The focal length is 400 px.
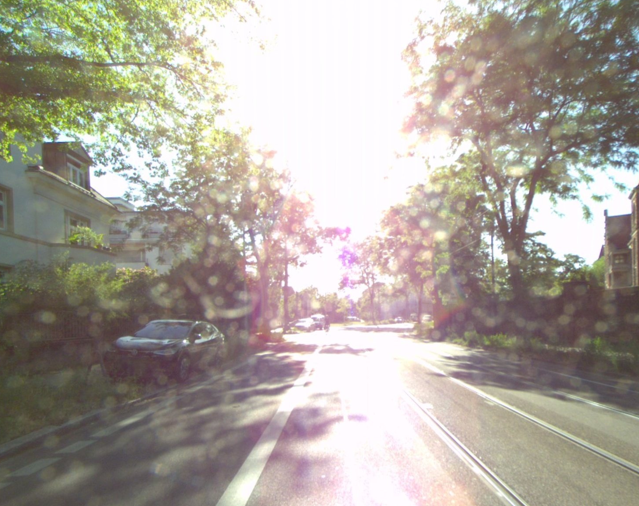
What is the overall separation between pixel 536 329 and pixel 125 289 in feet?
71.8

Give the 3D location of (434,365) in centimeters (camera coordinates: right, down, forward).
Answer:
(387, 372, 1266)

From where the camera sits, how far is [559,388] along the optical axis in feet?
27.0

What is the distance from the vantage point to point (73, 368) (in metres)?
12.7

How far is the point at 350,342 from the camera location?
2479 centimetres

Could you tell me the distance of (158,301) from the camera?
76.4ft

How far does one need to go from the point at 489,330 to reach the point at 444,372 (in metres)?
16.5

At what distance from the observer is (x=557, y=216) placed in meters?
18.3

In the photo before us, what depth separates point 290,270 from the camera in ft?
139

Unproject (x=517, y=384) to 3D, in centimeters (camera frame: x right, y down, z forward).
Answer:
(490, 319, 906)

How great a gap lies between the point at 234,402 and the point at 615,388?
8.41 m

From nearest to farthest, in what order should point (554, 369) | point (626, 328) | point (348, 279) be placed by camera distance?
point (554, 369) < point (626, 328) < point (348, 279)

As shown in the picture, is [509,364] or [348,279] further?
[348,279]

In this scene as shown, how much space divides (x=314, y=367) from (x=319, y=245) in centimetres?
2715

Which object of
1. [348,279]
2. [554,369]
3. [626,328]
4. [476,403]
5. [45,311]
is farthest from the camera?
[348,279]

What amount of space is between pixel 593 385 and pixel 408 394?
4503 mm

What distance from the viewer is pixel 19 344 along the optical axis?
35.6 ft

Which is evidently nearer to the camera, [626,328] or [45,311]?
[45,311]

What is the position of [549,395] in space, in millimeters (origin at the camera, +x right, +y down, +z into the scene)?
(4847, 2942, 7615)

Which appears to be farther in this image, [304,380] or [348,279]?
[348,279]

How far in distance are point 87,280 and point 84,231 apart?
3239 mm

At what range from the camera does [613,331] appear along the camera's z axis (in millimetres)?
13715

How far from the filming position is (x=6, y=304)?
11.3 m
